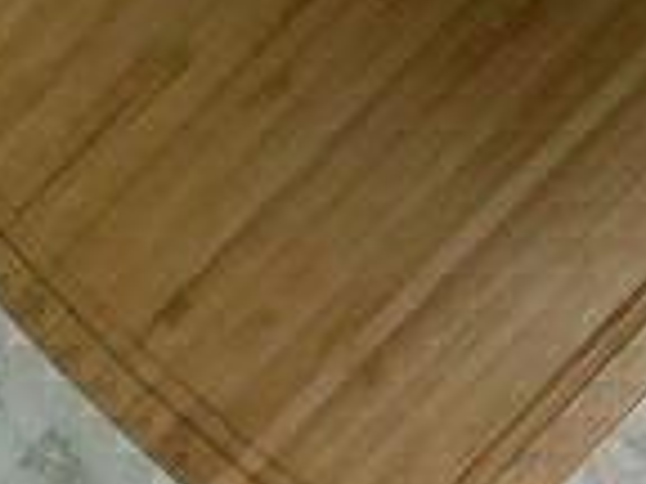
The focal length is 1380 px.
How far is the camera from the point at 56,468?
494 millimetres

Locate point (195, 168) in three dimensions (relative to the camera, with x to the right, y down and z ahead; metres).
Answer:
(-0.042, -0.025, 0.466)

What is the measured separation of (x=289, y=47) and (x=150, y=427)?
13.2 cm

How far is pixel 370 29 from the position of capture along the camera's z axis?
1.482ft

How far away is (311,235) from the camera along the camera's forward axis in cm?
45.6

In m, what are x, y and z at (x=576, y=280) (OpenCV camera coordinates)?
(0.080, 0.013, 0.436)

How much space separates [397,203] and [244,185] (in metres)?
0.051

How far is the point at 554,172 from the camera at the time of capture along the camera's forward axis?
0.438m

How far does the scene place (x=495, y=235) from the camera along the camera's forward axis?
17.41 inches

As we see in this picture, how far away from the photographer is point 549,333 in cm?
43.8

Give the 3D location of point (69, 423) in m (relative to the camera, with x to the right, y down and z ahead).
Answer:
(-0.084, 0.060, 0.493)

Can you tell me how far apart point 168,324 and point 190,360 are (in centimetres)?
1.4

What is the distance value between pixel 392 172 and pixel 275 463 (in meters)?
0.100

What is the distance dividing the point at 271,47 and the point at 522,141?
0.293 ft

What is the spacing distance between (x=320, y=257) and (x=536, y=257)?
0.230ft

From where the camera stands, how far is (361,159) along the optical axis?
452 mm

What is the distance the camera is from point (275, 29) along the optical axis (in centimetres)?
45.9

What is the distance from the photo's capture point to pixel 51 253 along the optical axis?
47.8 centimetres
